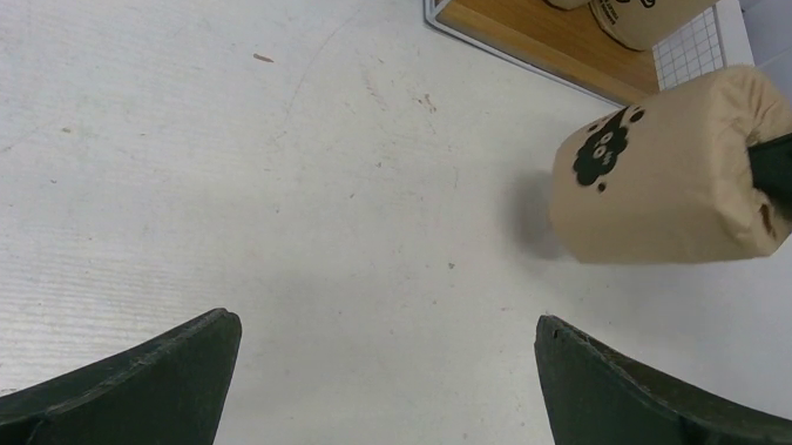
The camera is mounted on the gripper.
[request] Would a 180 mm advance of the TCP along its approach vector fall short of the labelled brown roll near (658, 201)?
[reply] no
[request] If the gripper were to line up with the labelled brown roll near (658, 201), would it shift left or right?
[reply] right
